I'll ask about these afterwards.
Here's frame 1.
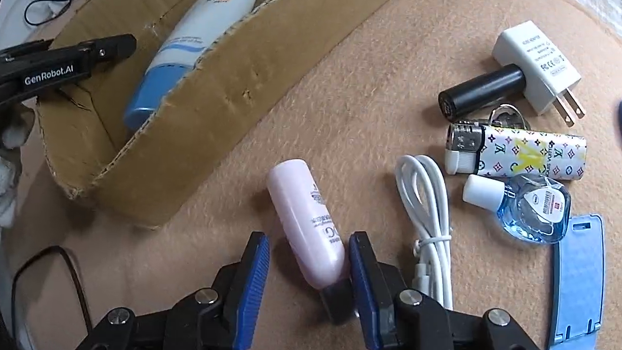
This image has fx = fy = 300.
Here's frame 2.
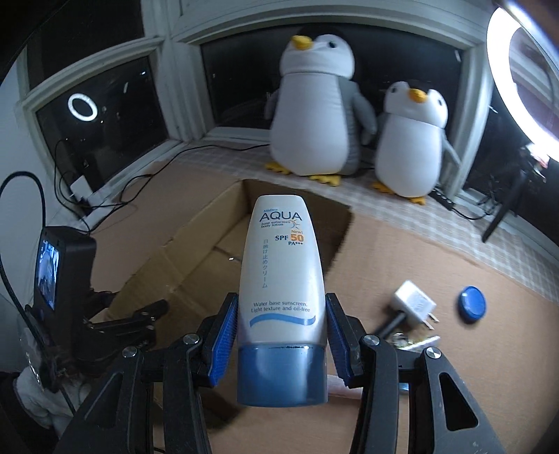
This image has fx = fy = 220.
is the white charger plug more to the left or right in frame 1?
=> right
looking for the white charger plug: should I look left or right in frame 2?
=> right
